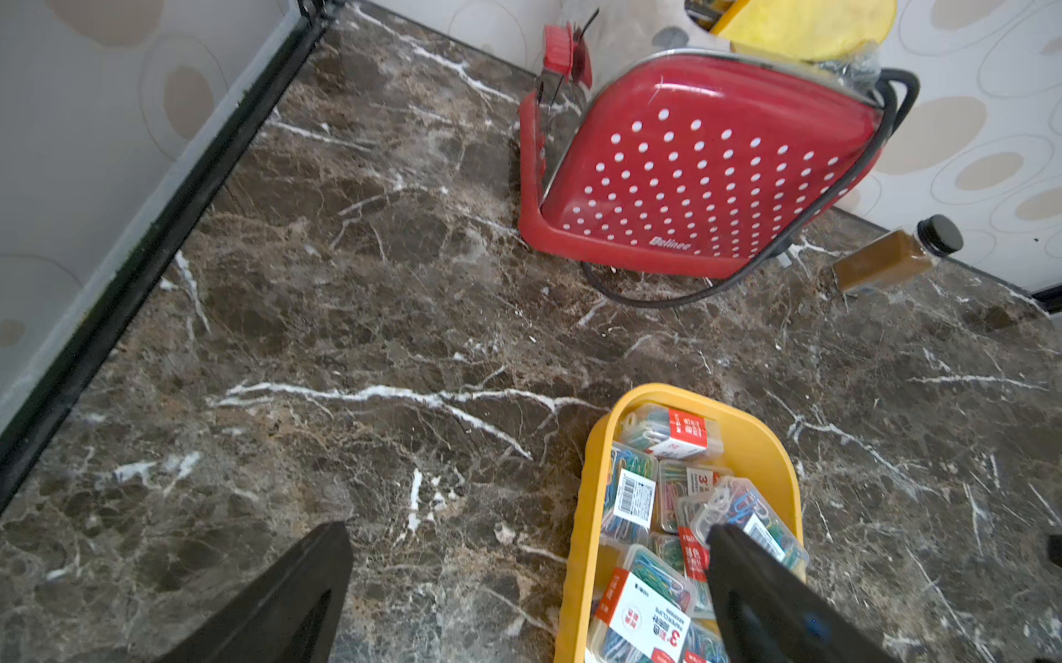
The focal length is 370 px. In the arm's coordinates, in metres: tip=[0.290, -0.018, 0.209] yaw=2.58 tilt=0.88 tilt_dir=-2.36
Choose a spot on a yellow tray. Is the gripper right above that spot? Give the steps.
Yellow tray: at (758, 459)
Where the gripper would land: (453, 507)
Error right in the image ~ 0.242 m
Error up in the image ~ 0.034 m
Image right, in the arm's axes = (cos(yaw), sin(yaw)) = (cos(2.58), sin(2.58)) = (-0.846, 0.533)
Image up, in the arm's axes = (-sin(yaw), cos(yaw)) = (-0.533, -0.846)
Move = error right * image right + error up * image up = 0.242 * (-0.846, 0.533) + 0.034 * (-0.533, -0.846) = (-0.223, 0.100) m
New position = tip + move = (0.290, -0.018) + (-0.223, 0.100) = (0.067, 0.082) m
Distance to move = sqrt((-0.223)**2 + 0.100**2) = 0.244 m
Lined up (within 0.02 m)? 0.244 >= 0.02, so no
